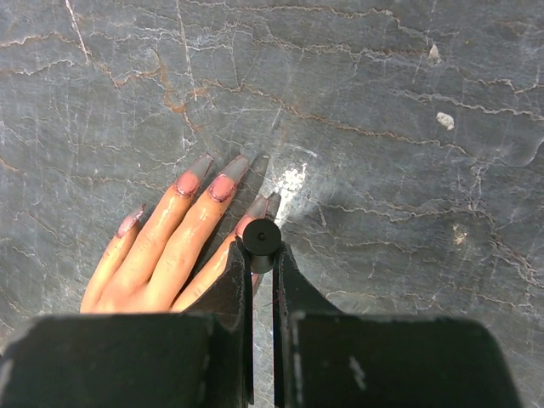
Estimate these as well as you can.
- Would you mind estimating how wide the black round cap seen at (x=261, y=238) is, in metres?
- My estimate is 0.015 metres.
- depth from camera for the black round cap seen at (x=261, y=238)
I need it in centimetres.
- The black round cap seen at (x=261, y=238) sits about 12.8 centimetres away.
